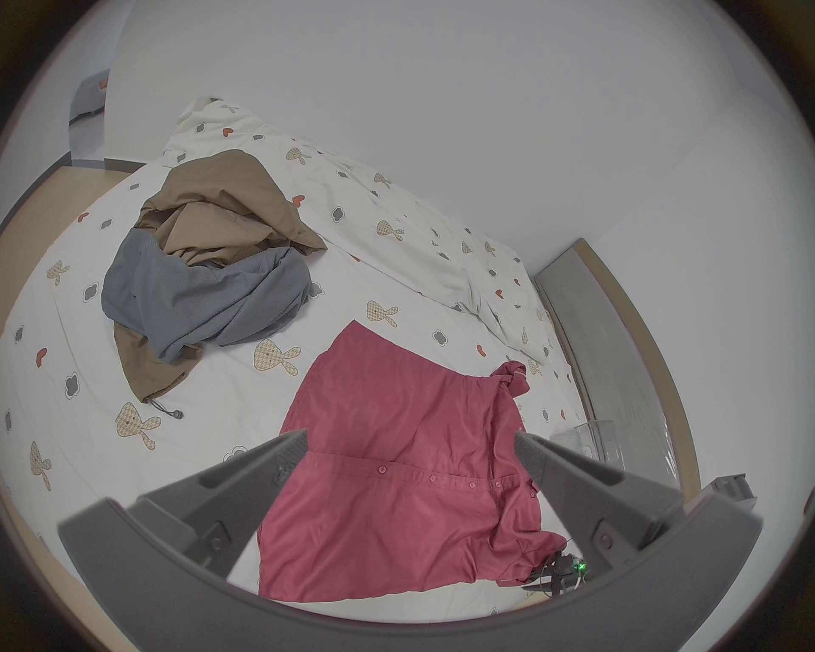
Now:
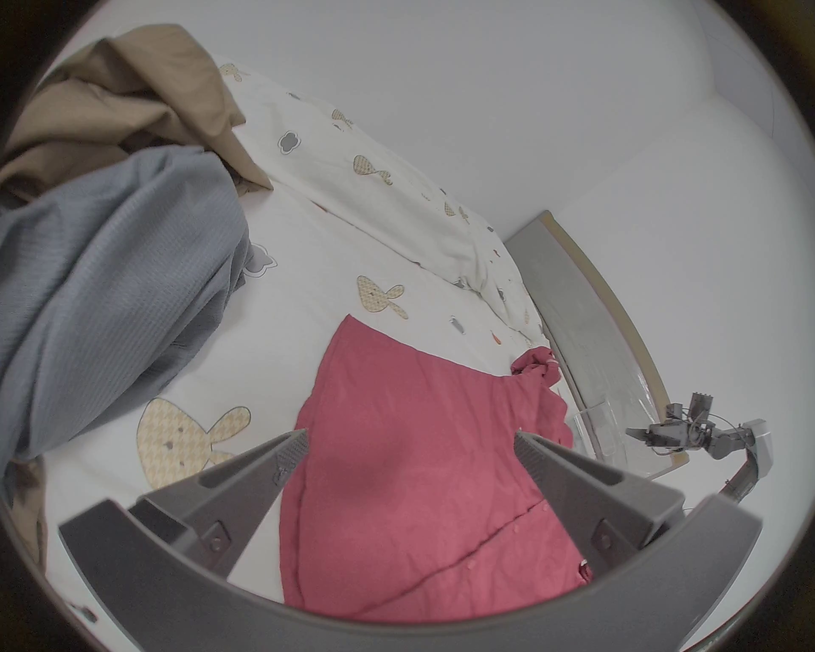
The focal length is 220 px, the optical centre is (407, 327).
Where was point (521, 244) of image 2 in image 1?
[554, 273]
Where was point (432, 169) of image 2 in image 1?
[461, 211]
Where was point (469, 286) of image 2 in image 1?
[468, 310]
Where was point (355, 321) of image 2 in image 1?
[357, 324]
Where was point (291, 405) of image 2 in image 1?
[318, 352]
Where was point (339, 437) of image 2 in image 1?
[333, 368]
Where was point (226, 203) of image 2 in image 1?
[301, 270]
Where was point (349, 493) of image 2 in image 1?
[329, 391]
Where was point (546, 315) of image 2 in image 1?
[573, 342]
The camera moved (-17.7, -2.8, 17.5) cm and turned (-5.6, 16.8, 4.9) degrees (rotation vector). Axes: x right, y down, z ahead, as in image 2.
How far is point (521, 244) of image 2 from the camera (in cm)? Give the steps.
Match in image 1: (554, 273)
Lens distortion: too large to triangulate
Depth ≈ 121.2 cm
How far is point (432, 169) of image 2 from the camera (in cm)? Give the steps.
Match in image 1: (461, 211)
Lens distortion: too large to triangulate
Depth ≈ 76.6 cm
